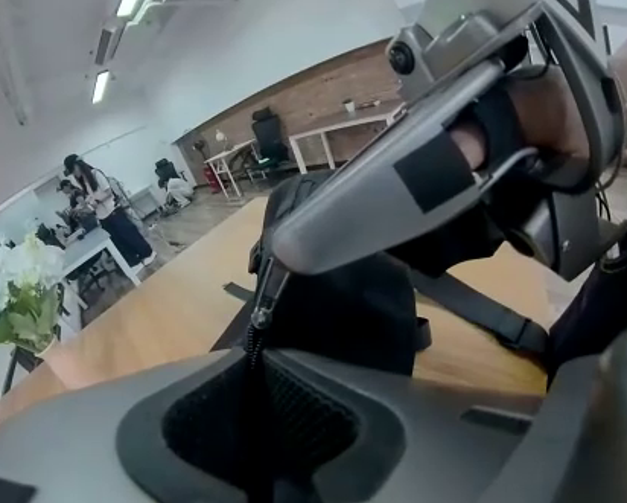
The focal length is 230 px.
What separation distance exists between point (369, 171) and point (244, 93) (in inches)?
151.73

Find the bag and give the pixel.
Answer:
(372, 310)

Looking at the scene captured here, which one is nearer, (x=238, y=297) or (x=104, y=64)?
(x=238, y=297)

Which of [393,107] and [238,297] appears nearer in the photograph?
[238,297]

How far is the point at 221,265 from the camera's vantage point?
484 millimetres

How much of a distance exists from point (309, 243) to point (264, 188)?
355.7cm

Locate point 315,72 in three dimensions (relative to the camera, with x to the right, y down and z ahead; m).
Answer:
(0.147, -2.221, 2.463)

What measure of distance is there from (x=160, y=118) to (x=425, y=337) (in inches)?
230.84

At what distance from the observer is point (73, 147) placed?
2771mm

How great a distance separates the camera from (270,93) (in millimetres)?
2861

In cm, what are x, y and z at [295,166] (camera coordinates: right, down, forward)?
(-22.9, -127.5, 335.0)

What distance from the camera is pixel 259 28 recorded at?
2.183 m

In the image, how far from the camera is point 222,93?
303.3 centimetres

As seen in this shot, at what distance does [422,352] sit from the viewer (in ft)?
0.797

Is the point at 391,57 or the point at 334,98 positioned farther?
the point at 334,98

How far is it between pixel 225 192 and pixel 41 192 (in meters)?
4.134

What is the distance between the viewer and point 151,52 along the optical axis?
258.8 centimetres

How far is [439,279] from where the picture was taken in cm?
29.5
